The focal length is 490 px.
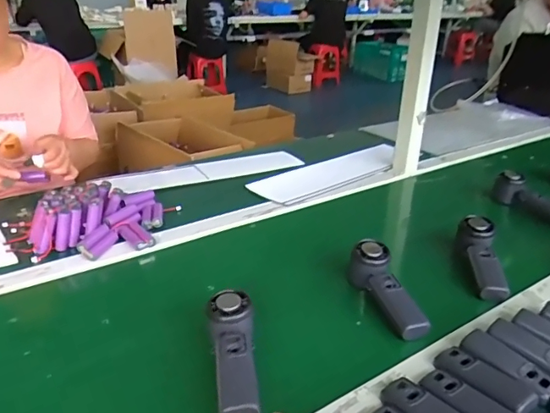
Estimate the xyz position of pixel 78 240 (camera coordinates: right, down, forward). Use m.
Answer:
(-0.314, 0.055, 0.778)

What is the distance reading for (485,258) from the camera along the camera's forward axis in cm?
72.2

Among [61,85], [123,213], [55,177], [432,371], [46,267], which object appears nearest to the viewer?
[432,371]

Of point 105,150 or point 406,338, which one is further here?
point 105,150

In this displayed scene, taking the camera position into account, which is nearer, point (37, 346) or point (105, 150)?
point (37, 346)

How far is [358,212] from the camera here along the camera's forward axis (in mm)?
1040

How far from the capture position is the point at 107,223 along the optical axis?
31.57 inches

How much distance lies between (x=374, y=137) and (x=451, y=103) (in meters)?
0.426

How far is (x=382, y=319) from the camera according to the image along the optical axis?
0.653 meters

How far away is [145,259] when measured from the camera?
784mm

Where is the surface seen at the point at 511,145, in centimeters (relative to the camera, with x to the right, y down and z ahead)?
(61.9, -15.8, 127.8)

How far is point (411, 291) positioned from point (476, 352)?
1.938 feet

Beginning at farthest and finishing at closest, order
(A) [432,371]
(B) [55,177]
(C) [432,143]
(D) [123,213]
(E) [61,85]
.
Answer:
(C) [432,143], (E) [61,85], (B) [55,177], (D) [123,213], (A) [432,371]

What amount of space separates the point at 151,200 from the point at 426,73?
23.73 inches

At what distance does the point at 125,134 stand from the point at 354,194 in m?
0.726

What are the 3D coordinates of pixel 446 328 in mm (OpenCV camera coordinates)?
(381, 272, 1085)

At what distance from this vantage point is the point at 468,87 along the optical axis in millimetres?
1565

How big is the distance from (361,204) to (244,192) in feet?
0.850

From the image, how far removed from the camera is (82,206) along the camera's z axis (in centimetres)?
77.2

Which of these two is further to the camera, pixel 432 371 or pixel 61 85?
pixel 61 85

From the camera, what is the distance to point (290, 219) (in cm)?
91.5

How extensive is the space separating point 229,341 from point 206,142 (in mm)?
1083

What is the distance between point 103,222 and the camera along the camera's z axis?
2.628 ft
